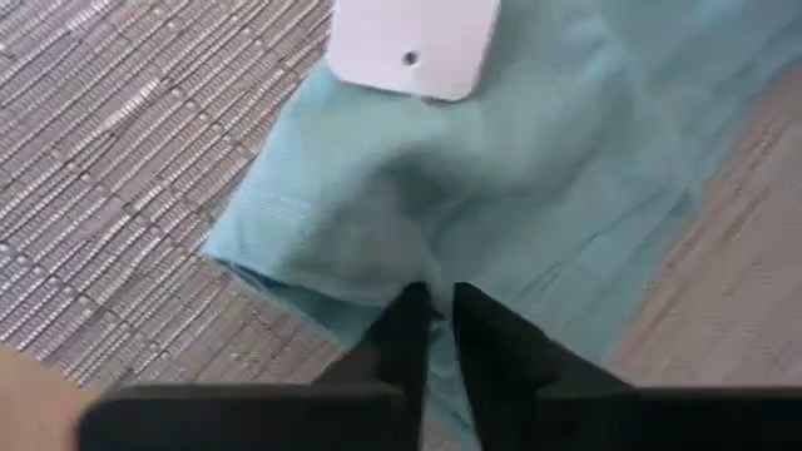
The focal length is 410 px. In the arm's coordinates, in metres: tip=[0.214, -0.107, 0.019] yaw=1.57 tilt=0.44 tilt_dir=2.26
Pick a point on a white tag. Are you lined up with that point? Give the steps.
White tag: pixel (407, 44)
Where the gripper would land: (407, 281)
Offset right in the image: about -0.012 m
Offset up in the image: about 0.063 m
Image right, in the arm's axes = (cos(yaw), sin(yaw)) = (cos(1.57), sin(1.57)) = (0.001, 1.000)
Image up, in the arm's axes = (-sin(yaw), cos(yaw)) = (-1.000, 0.001)
Move = offset right * image right + offset up * image up = -0.012 * (0.001, 1.000) + 0.063 * (-1.000, 0.001) = (-0.063, -0.012) m
Goal = tip + move = (0.214, -0.107) + (-0.063, -0.012) = (0.151, -0.119) m
Length of the move = sqrt((-0.063)^2 + (-0.012)^2) = 0.064 m
Lined up (within 0.02 m)? 0.064 >= 0.02, so no
